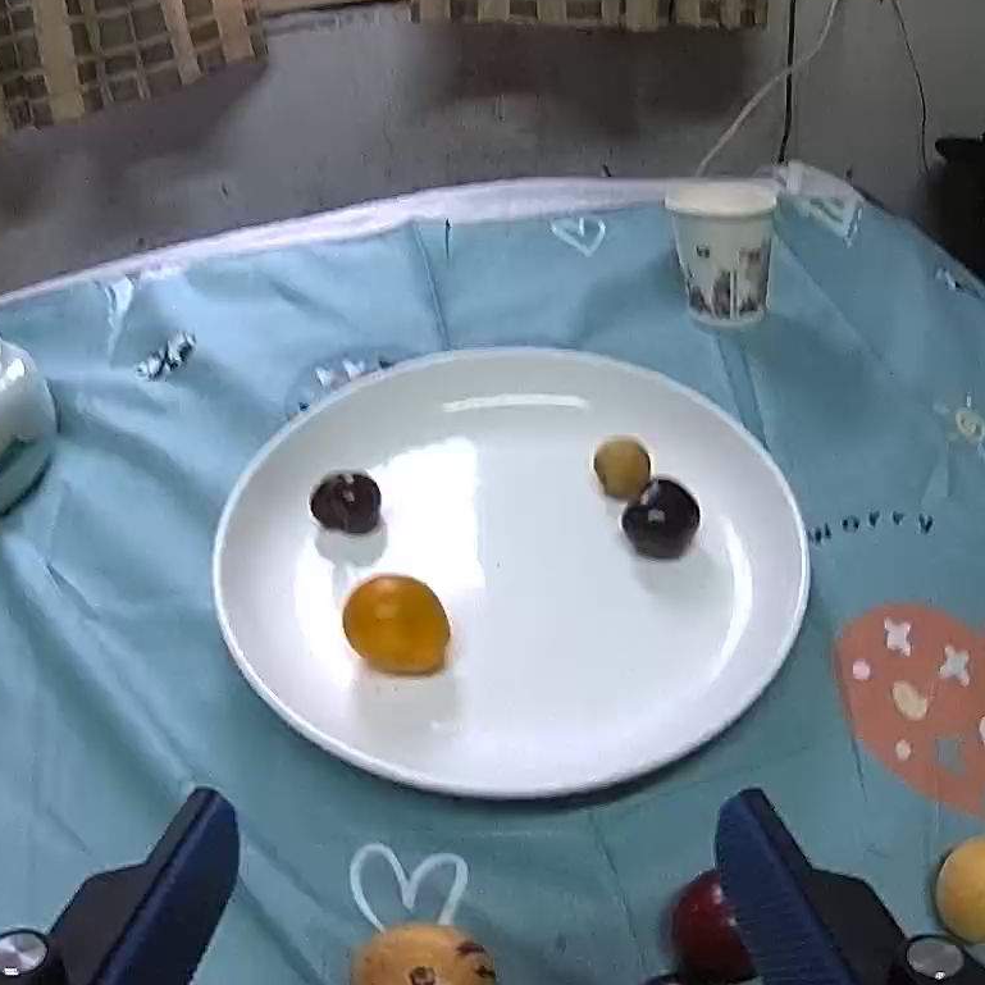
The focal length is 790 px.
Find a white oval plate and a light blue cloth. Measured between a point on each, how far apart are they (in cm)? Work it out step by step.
White oval plate: at (598, 664), depth ~ 31.5 cm
Light blue cloth: at (50, 670), depth ~ 32.4 cm
Difference across the image ~ 24.5 cm
Depth difference = 32.4 - 31.5 = 0.9 cm
Distance = sqrt(difference across the image**2 + depth difference**2) = sqrt(24.5**2 + 0.9**2) = 24.5 cm
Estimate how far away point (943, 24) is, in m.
0.867
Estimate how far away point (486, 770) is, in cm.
27.6
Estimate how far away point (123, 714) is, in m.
0.302
